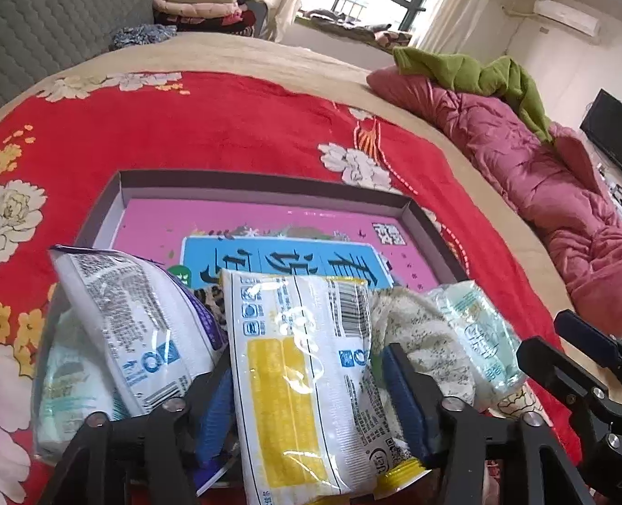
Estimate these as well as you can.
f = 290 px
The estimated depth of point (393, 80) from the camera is 83.2cm.
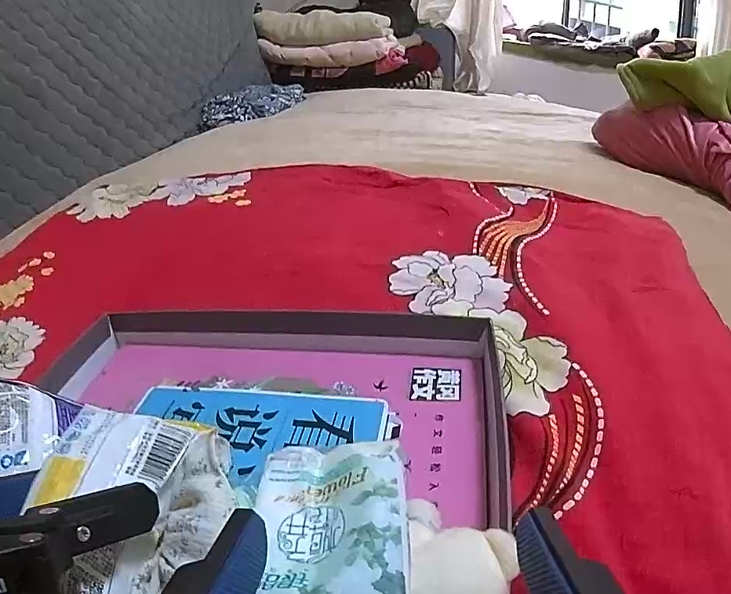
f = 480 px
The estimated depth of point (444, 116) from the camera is 116.1cm.
